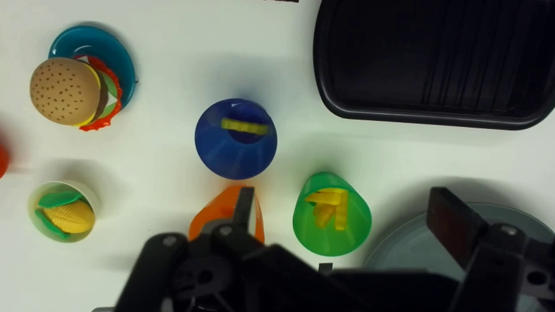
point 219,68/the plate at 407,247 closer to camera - point 219,68
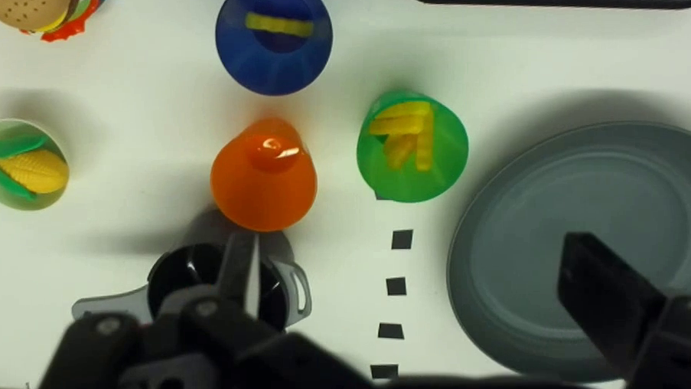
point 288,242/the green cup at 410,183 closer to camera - the green cup at 410,183
